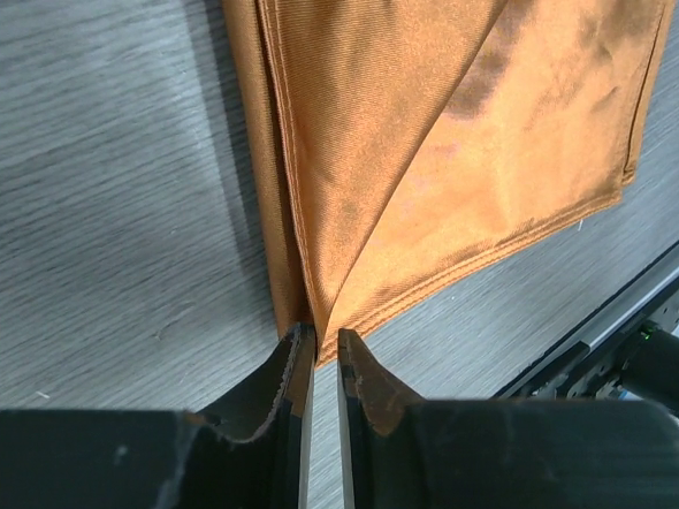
Centering the tool tip on the fabric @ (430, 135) calls for a sideways translation of 41mm right.
In the pointing direction, the distance still to close between the jaws and the fabric is 71mm.
